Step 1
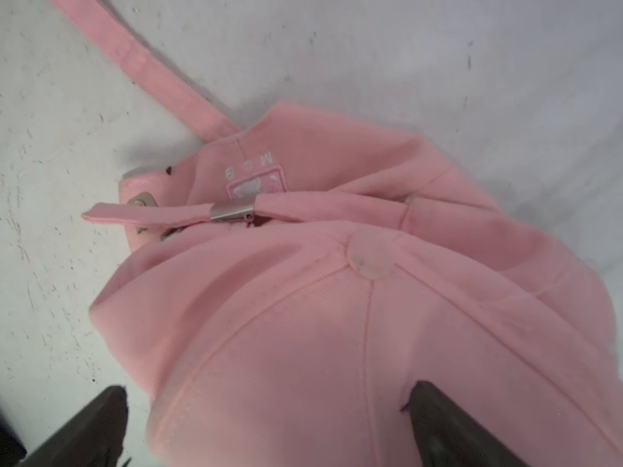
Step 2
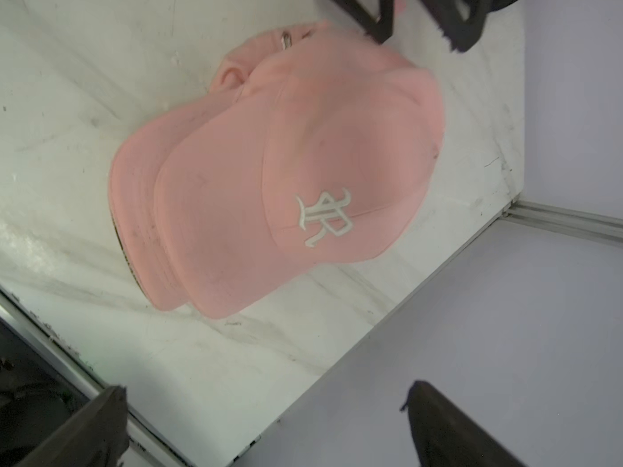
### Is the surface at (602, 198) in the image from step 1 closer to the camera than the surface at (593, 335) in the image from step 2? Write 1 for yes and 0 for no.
1

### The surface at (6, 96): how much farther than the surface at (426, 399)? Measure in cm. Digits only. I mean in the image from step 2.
8.6

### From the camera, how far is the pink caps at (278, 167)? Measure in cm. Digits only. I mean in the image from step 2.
21.4

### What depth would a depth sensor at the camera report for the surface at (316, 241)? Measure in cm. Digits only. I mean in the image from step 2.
22.6

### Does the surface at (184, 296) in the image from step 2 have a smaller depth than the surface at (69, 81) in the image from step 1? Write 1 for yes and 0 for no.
0

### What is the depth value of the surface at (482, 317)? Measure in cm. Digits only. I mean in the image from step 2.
53.1

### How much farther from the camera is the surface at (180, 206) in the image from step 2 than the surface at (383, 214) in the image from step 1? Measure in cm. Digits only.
7.5

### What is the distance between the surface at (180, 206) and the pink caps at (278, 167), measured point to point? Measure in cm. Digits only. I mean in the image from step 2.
7.4

